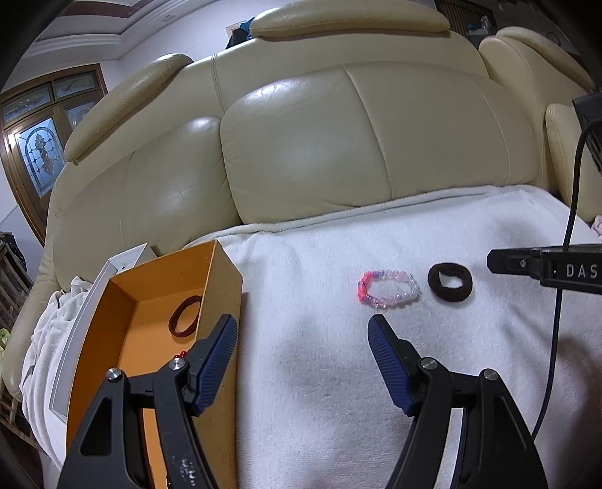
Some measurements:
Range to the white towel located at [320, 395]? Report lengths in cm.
15.1 centimetres
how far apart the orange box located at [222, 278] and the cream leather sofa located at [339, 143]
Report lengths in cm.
24.1 centimetres
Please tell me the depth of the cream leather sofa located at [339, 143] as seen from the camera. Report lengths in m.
0.298 metres
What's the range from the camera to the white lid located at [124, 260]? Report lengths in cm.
36.3 centimetres
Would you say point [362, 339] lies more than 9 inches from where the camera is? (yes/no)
no
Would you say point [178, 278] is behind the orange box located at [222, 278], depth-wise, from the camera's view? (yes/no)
yes
